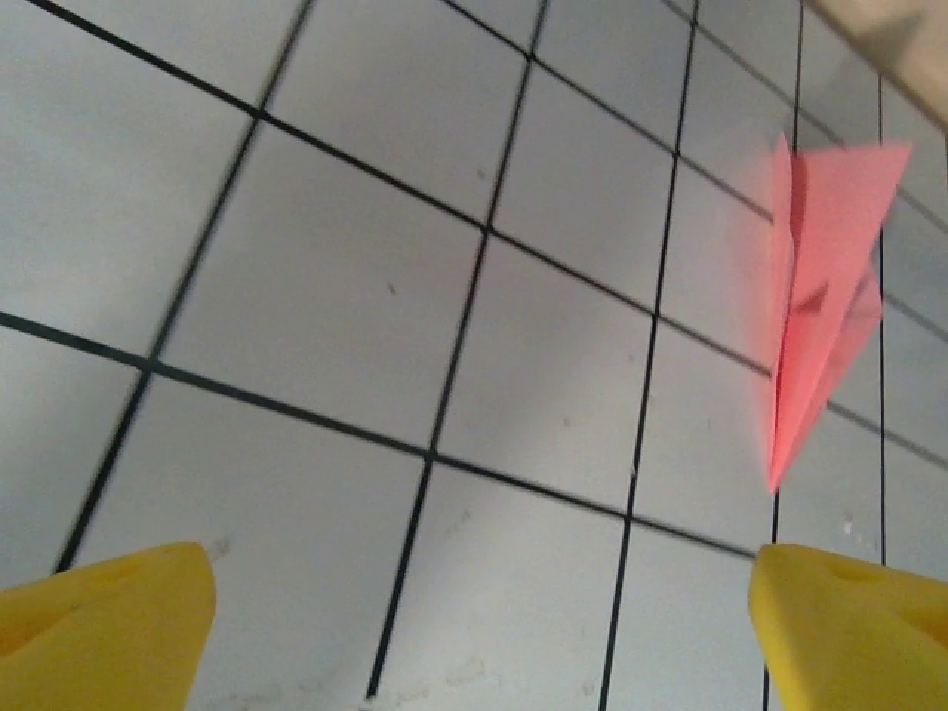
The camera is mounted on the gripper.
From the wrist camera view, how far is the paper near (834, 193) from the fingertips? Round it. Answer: Roughly 34 cm.
